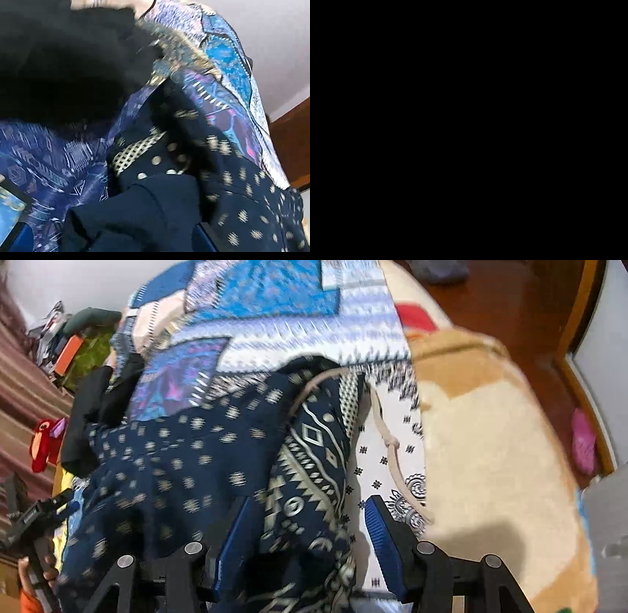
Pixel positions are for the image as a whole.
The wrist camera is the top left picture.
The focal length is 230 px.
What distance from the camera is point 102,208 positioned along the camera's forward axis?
0.421ft

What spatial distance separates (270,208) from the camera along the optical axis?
22.1 cm

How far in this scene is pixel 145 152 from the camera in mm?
183

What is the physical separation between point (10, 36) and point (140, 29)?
7.36 inches

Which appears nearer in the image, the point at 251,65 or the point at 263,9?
the point at 263,9

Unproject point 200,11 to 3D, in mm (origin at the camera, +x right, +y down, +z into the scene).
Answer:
(151, -354, 620)

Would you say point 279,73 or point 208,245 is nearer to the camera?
point 208,245

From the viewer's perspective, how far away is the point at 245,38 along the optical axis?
154.1 centimetres

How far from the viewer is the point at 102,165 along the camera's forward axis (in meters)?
0.186

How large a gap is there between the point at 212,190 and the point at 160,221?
0.191 ft

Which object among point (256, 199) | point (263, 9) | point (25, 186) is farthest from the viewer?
point (263, 9)

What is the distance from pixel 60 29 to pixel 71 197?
0.133m

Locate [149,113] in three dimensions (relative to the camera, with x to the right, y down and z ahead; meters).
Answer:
(-0.004, -0.011, 0.201)

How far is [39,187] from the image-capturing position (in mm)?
171

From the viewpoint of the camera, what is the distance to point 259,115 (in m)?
0.623

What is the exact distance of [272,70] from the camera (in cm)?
177.2

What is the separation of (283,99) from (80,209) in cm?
240.9
